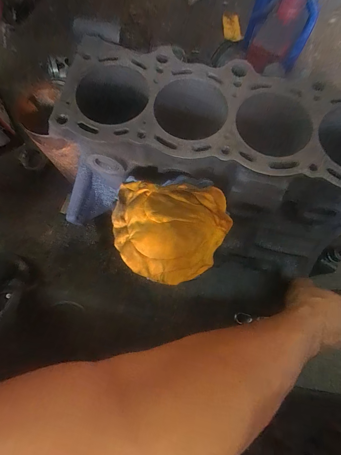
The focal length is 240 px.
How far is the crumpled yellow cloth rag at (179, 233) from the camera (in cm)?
30.4
